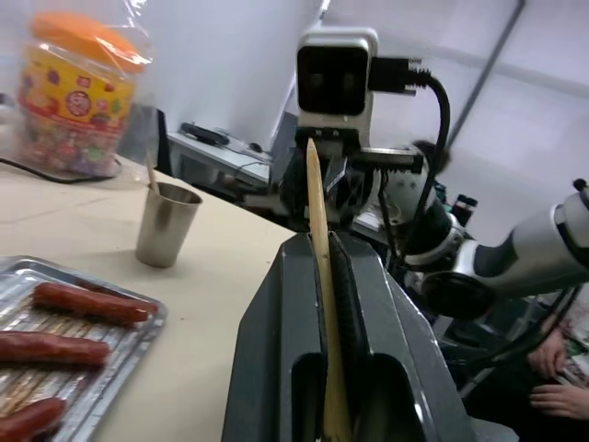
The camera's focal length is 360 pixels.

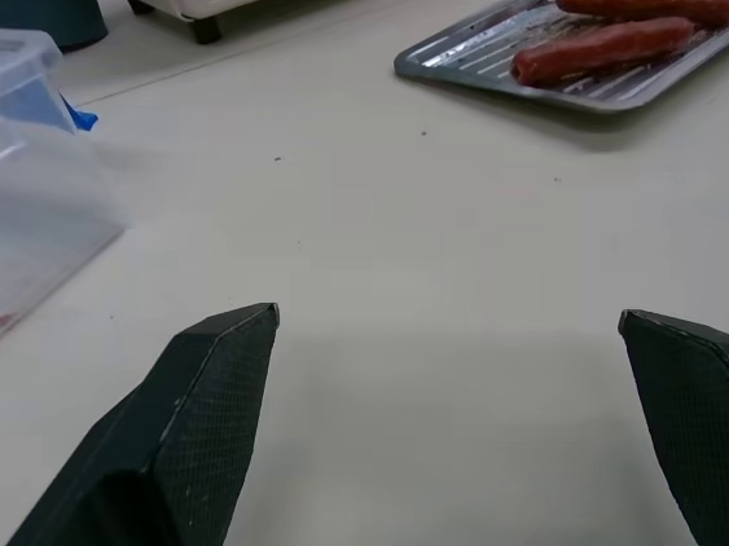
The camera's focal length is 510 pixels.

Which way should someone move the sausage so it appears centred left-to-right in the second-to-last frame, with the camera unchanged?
right
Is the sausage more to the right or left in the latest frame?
right
